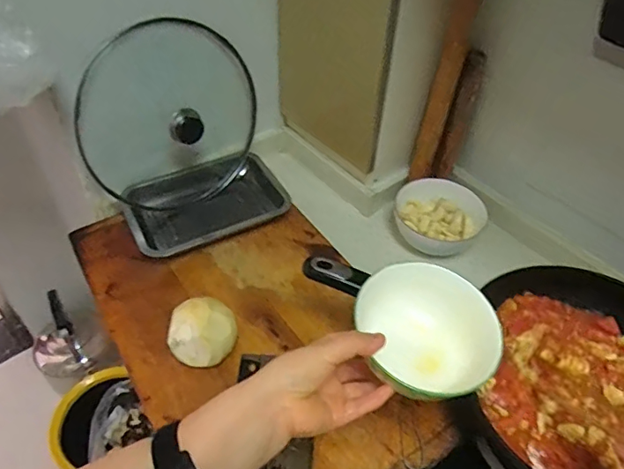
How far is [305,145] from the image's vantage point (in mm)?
1019

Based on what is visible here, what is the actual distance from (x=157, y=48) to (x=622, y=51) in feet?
2.51

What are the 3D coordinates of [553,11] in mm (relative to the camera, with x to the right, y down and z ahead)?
(387, -358, 815)

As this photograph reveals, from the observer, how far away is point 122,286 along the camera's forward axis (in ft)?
2.55

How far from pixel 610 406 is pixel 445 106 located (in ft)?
1.66

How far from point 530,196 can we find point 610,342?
400 mm

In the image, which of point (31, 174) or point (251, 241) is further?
point (31, 174)

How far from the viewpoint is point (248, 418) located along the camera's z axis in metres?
0.39

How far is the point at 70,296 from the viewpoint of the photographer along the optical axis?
5.056 ft

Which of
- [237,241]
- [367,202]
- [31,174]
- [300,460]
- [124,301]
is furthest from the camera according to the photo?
[31,174]

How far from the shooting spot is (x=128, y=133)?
88.2 centimetres

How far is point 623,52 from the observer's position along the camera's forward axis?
844mm

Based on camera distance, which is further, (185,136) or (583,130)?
(583,130)

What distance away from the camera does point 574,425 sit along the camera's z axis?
584 mm

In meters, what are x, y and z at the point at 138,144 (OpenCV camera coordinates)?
(-0.310, -0.162, 0.912)

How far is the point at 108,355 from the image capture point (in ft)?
5.01

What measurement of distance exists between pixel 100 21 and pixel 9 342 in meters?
1.49

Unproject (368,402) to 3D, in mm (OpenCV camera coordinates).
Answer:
(49, 145, 441)

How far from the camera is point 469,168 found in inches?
38.35

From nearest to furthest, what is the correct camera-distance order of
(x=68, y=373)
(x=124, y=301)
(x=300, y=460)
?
(x=300, y=460) < (x=124, y=301) < (x=68, y=373)

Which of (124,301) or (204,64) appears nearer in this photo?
(124,301)

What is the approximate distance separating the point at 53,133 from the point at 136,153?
26.2cm

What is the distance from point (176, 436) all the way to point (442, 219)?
0.63m
